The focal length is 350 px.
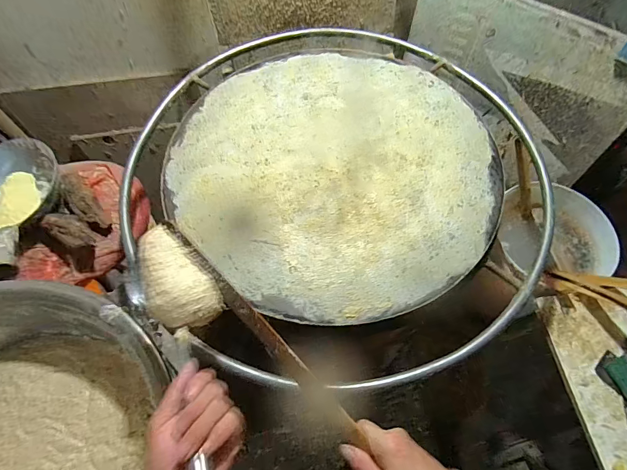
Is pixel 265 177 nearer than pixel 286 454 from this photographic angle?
Yes

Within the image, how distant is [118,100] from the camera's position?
1.074 metres

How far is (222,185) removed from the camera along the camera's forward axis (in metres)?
0.665

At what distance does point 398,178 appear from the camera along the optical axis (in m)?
0.650

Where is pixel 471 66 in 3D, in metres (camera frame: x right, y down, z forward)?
(0.434, -0.460, 0.934)

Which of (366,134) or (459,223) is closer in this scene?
(459,223)

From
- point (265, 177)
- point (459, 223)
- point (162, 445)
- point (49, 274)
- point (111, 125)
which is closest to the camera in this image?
point (162, 445)

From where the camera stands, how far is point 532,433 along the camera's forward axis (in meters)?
1.109

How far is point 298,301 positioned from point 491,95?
0.650m

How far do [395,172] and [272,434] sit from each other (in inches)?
39.44

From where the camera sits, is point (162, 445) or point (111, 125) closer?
point (162, 445)

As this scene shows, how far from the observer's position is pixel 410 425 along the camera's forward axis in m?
1.094

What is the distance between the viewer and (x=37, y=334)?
0.684 meters

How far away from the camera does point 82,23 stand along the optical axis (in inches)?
35.77

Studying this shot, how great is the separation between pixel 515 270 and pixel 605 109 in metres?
0.443

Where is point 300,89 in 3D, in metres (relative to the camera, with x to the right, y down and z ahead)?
(-0.026, -0.318, 0.769)

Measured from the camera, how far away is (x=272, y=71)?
799mm

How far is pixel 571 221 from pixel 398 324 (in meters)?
0.592

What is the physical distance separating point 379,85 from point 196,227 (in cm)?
49.0

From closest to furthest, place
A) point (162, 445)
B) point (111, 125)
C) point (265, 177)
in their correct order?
point (162, 445), point (265, 177), point (111, 125)

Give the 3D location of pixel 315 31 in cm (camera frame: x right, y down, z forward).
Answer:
(0.8, -52.7, 90.7)

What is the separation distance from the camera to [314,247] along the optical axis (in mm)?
595

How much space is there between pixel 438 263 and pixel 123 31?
0.969 m
